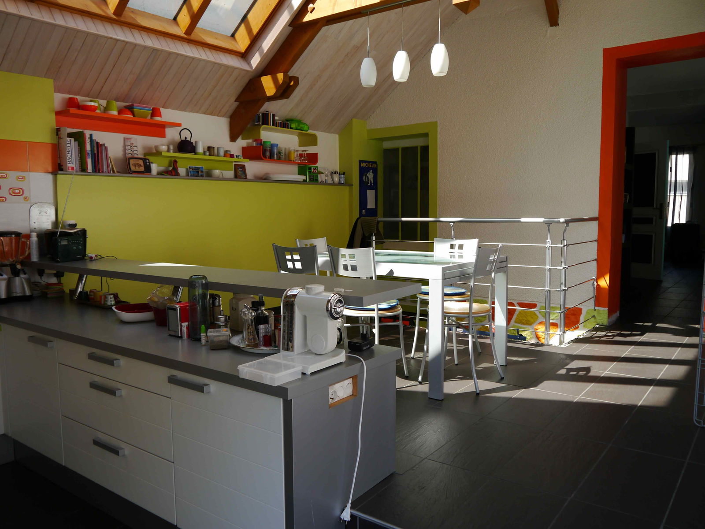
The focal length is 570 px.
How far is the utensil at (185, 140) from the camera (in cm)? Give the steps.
Opposite edges: (186, 127), (186, 153)
Real size ≈ 21.6 cm
Size in pixels = 153 - 127 = 26 px
Depth = focal length * real size / size in pixels = 570 * 21.6 / 26 = 473.5 cm
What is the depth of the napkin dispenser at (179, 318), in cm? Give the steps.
Opposite edges: (180, 301), (181, 338)
Real size ≈ 16.1 cm
Size in pixels = sqrt((181 - 180)^2 + (338 - 301)^2) = 37 px
Depth = focal length * real size / size in pixels = 570 * 16.1 / 37 = 248.0 cm
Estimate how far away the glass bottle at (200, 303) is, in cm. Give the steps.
Opposite edges: (197, 275), (200, 340)
Real size ≈ 27.9 cm
Size in pixels = sqrt((200 - 197)^2 + (340 - 275)^2) = 65 px
Depth = focal length * real size / size in pixels = 570 * 27.9 / 65 = 244.7 cm
